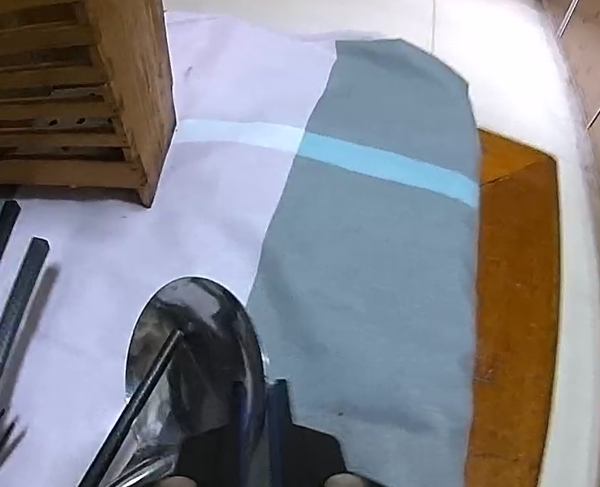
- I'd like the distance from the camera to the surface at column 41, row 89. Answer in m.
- 0.142 meters
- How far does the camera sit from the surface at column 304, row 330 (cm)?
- 16.7 centimeters
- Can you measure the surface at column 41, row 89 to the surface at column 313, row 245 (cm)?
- 11.9 centimeters
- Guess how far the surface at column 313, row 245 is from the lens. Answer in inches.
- 7.3 inches
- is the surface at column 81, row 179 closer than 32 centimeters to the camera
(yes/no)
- yes
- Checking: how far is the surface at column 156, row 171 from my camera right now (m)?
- 0.204 meters
